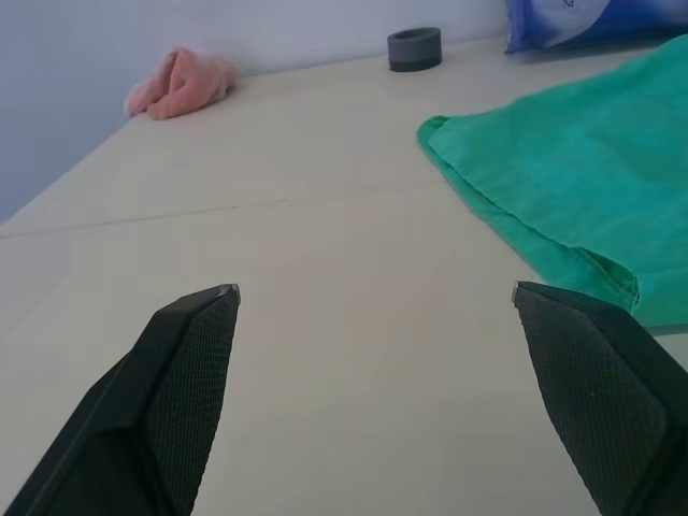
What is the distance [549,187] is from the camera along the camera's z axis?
0.252 metres

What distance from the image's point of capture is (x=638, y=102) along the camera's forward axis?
31.9cm

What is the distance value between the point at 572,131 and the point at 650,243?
5.48 inches

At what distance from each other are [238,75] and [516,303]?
2.171ft

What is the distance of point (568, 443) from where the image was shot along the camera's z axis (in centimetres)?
7.9

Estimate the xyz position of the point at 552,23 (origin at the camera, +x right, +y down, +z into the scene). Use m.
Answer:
(0.214, -0.247, 0.431)

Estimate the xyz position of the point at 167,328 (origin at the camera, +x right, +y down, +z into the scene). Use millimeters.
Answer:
(-31, 12, 73)

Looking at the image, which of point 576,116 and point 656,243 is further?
point 576,116

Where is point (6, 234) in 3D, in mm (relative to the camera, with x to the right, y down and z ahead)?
(-304, -24, 374)

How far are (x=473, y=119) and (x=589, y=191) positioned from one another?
0.404 ft

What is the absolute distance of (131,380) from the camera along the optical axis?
2.48 inches

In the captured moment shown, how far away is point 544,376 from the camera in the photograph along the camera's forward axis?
8.8 centimetres

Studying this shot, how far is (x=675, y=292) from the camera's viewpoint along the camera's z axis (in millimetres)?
164

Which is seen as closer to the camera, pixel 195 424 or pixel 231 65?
pixel 195 424

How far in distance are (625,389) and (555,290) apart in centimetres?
2.9

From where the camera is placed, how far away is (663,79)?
33.5cm

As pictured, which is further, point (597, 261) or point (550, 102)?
point (550, 102)

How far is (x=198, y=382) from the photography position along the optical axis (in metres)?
0.075

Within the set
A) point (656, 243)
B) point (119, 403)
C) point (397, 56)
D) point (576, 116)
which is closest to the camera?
point (119, 403)

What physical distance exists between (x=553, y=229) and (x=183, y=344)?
20.6 centimetres

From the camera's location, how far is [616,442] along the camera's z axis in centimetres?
6.6

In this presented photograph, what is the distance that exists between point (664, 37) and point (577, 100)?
0.646ft

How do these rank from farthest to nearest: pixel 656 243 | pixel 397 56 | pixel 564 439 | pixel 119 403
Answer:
pixel 397 56 → pixel 656 243 → pixel 564 439 → pixel 119 403
